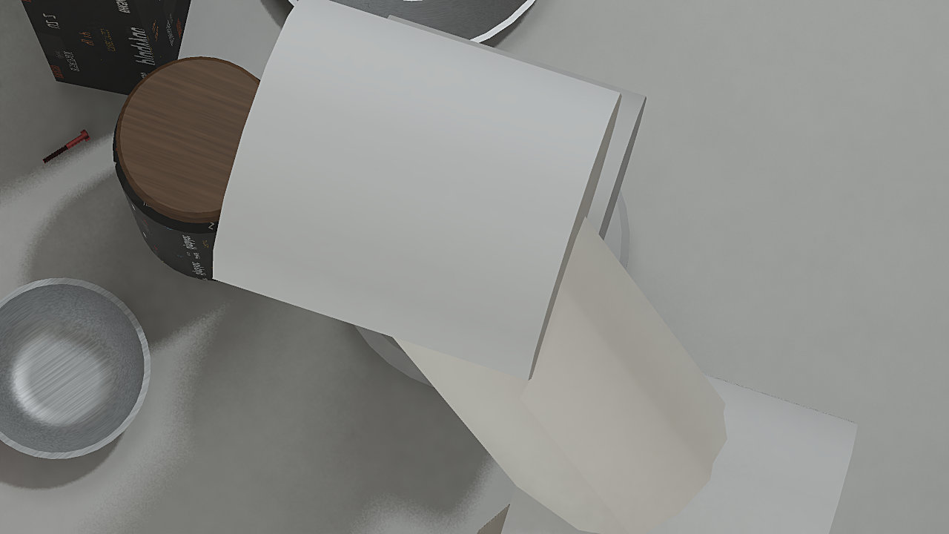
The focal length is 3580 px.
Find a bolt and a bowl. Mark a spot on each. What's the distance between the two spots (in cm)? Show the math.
Bolt: at (69, 145), depth ~ 173.2 cm
Bowl: at (68, 368), depth ~ 171.0 cm
Offset in the image plane ~ 10.7 cm
Depth offset = 173.2 - 171.0 = 2.2 cm
Distance = sqrt(offset in the image plane**2 + depth offset**2) = sqrt(10.7**2 + 2.2**2) = 10.9 cm
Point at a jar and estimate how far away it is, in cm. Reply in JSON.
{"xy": [182, 155], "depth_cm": 159.9}
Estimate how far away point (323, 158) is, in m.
1.21
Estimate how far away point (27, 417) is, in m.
1.70
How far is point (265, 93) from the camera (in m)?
1.22
